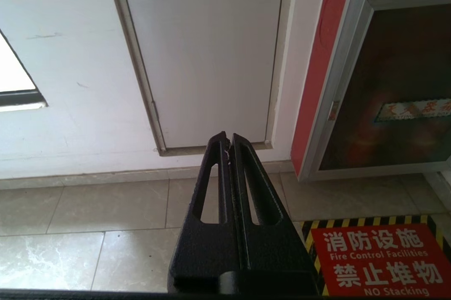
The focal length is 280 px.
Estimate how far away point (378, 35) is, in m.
0.78
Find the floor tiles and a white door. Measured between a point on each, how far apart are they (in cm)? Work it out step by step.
Floor tiles: at (61, 238), depth ≈ 134.1 cm
White door: at (204, 71), depth ≈ 109.6 cm
Offset across the image ≈ 103.5 cm
Depth offset = 134.1 - 109.6 = 24.5 cm
Straight-line distance = √(offset across the image² + depth offset²) = √(103.5² + 24.5²) = 106.4 cm
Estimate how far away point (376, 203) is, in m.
1.32
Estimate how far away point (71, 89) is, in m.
1.11
